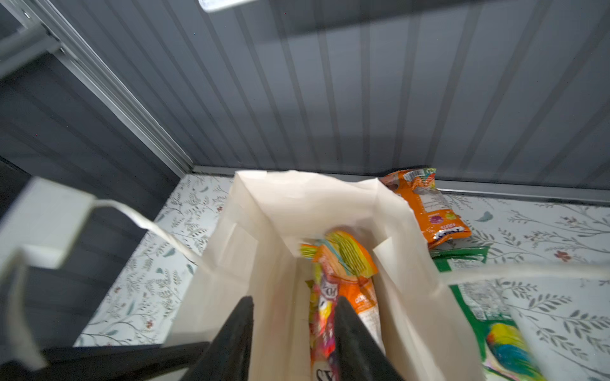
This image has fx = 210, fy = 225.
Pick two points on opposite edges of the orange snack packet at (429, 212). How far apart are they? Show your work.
True size: about 13.4 cm
Edges: (405, 169), (445, 241)
Size in pixels = sqrt((445 - 405)^2 + (241 - 169)^2) = 82 px
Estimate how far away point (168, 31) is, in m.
0.35
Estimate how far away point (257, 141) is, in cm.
51.0
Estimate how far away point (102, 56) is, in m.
0.44
